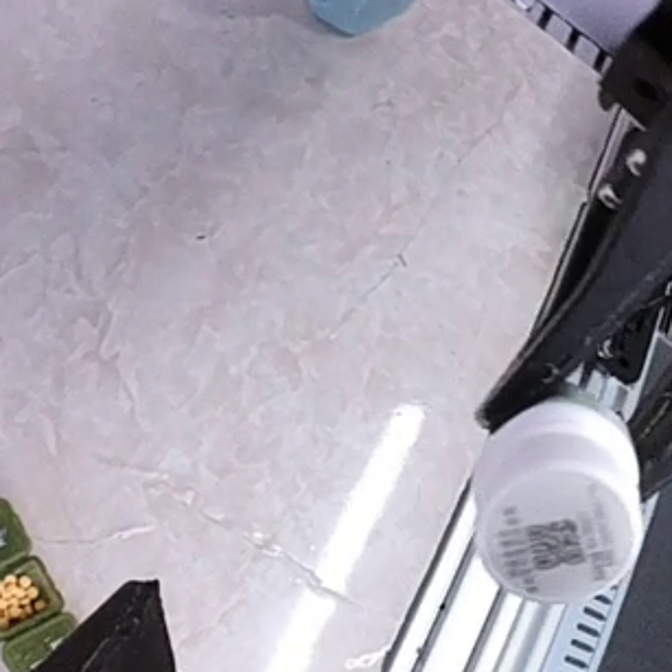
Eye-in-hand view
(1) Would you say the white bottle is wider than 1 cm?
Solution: Yes
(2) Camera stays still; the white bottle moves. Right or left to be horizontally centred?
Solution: Left
